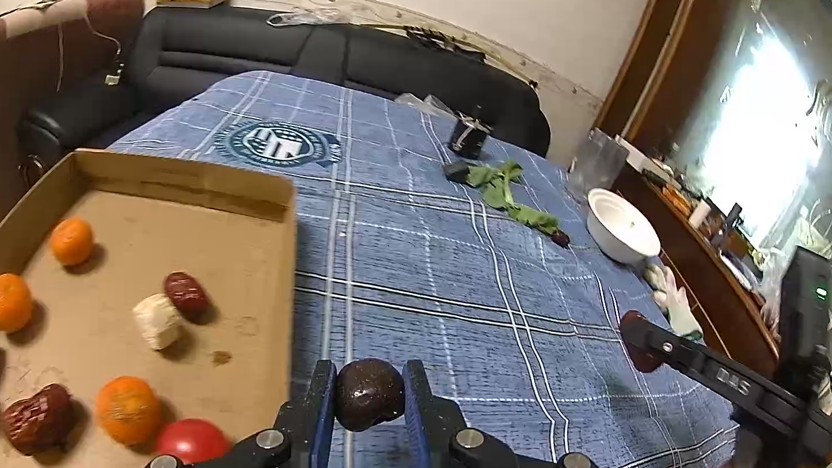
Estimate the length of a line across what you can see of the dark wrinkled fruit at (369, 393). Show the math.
Actual size ≈ 2.3 cm
Opposite edges: (369, 358), (369, 427)
Size in pixels = 427 - 358 = 69 px
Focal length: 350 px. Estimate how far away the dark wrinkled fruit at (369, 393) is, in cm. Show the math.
Depth = focal length · actual size / size in pixels = 350 · 2.3 / 69 = 11.7 cm
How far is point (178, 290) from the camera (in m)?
0.180
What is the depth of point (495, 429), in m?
0.195
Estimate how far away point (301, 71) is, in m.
1.141
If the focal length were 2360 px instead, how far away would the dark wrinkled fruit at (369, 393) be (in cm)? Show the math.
Depth = focal length · actual size / size in pixels = 2360 · 2.3 / 69 = 78.7 cm
